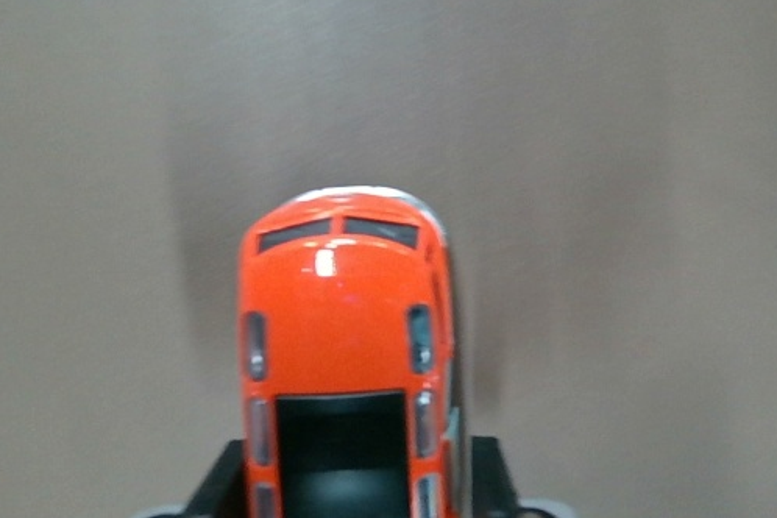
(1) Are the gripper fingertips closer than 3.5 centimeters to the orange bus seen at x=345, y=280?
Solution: No
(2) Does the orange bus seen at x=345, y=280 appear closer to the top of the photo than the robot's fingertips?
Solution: Yes
